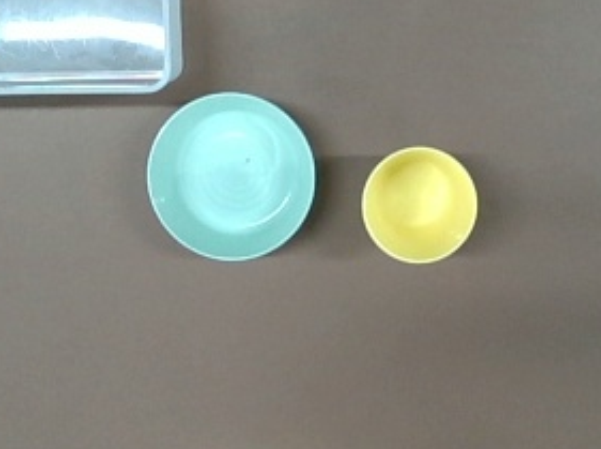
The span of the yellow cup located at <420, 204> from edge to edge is 0.08 m.
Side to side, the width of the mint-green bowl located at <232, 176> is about 0.12 m.
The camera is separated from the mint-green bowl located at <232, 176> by 0.63 m.
